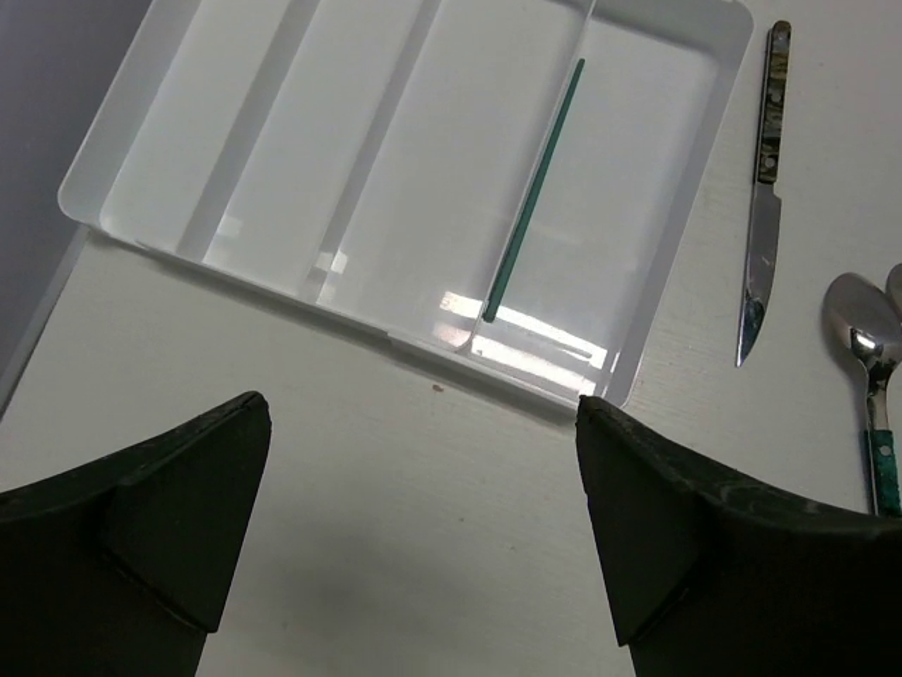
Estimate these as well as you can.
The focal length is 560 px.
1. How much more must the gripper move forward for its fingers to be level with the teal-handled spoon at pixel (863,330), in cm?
13.6 centimeters
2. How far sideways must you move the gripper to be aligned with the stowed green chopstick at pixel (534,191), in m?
right 0.065 meters
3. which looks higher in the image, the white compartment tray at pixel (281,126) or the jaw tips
the white compartment tray at pixel (281,126)
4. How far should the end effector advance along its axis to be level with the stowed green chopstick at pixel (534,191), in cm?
22.0 centimeters
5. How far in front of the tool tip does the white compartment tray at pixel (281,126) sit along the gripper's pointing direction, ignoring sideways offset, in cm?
26.0 centimeters
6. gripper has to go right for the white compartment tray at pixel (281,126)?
no
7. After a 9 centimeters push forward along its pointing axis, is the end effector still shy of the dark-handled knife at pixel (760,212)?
yes
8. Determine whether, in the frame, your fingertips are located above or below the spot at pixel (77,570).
above
